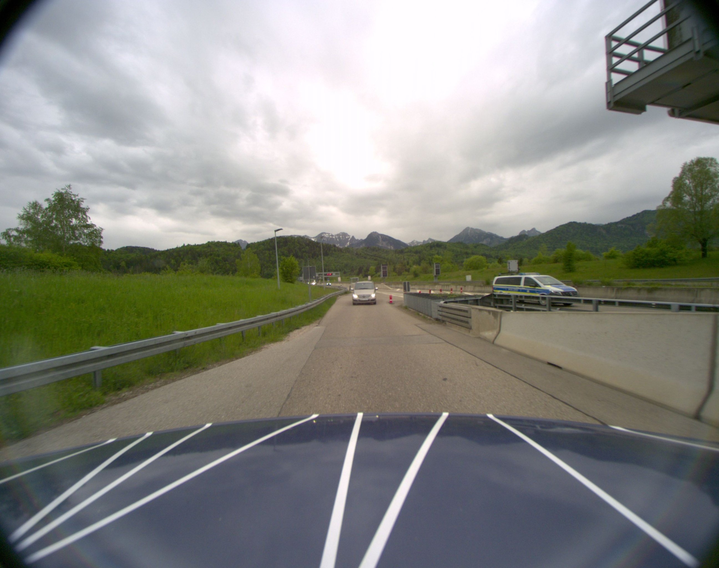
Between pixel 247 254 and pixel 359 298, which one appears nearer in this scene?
pixel 359 298

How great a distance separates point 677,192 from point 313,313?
51193mm

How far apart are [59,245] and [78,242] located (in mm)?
2802

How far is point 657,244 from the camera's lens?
123ft

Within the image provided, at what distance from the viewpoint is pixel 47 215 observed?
26.4 m

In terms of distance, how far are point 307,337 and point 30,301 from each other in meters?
7.37

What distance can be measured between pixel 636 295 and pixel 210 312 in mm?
24454

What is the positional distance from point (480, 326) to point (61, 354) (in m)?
9.49

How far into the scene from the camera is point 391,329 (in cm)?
950

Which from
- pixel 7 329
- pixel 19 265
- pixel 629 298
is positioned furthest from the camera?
pixel 629 298

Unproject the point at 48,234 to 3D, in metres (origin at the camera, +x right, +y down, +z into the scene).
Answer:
(-32.93, -5.54, 26.63)

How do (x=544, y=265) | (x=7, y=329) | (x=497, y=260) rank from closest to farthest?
(x=7, y=329) < (x=544, y=265) < (x=497, y=260)

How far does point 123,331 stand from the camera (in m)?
6.38

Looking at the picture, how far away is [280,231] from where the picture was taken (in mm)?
23998

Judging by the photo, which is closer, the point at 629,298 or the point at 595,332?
the point at 595,332

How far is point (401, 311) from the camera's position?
15822 mm

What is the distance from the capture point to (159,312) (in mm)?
8305

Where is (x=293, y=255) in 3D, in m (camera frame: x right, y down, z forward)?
(-13.58, -6.34, 50.63)

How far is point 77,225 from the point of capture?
1099 inches

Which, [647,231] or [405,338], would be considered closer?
[405,338]

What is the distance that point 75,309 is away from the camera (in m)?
7.11

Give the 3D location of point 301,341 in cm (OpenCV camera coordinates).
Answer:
(-188, 173, 795)

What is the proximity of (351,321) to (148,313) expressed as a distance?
756 cm
